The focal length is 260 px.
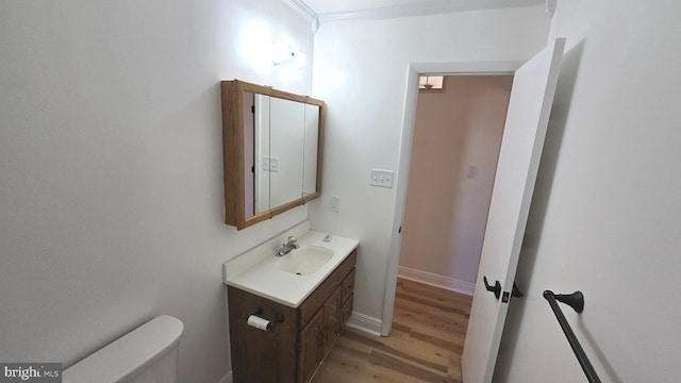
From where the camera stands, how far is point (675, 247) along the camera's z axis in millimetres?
490

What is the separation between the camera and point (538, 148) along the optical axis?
1017 mm

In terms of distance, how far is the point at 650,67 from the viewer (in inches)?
23.9

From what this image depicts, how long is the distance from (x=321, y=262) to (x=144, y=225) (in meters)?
1.23

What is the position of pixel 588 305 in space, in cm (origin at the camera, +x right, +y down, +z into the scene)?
(67, 31, 72)

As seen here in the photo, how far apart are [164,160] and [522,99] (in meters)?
1.66

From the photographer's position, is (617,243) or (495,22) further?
(495,22)

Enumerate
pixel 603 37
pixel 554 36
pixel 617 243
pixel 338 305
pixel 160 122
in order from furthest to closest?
pixel 338 305 > pixel 554 36 > pixel 160 122 > pixel 603 37 > pixel 617 243

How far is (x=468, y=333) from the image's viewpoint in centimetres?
187

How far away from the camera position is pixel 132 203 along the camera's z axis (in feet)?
3.39

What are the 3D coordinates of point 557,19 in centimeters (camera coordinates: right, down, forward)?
(114, -90, 139)

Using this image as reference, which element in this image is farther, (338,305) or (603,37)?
(338,305)

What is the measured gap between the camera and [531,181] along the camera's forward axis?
1046 millimetres

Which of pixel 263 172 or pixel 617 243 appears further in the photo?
pixel 263 172

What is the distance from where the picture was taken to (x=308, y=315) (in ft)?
4.93

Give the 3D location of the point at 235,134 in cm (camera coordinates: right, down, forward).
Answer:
(-54, -29, 135)

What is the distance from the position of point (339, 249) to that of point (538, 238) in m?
1.26

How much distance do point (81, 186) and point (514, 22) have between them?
227cm

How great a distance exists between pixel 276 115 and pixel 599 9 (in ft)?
4.91

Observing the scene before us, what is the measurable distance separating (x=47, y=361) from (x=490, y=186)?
3.09 meters

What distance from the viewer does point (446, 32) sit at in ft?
5.68

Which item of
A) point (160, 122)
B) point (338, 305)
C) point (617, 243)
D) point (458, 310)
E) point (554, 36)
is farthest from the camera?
point (458, 310)

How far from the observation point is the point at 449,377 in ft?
6.19
